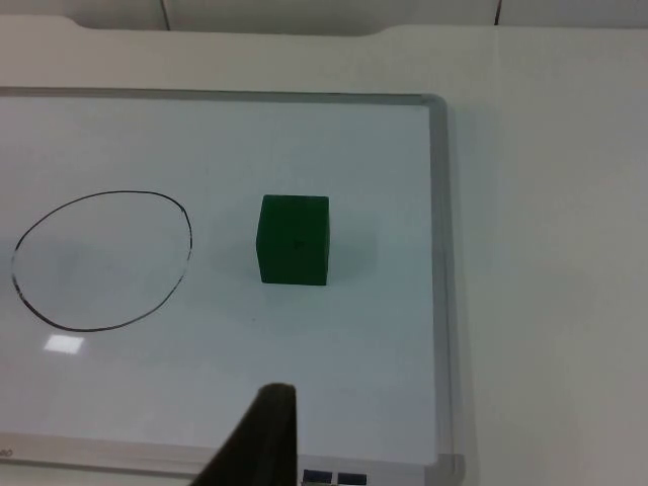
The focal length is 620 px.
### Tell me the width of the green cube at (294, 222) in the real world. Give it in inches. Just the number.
2.0

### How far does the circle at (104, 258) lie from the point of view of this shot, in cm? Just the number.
49.2

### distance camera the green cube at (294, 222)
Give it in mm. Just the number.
434

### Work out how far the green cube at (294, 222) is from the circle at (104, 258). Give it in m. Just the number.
0.165

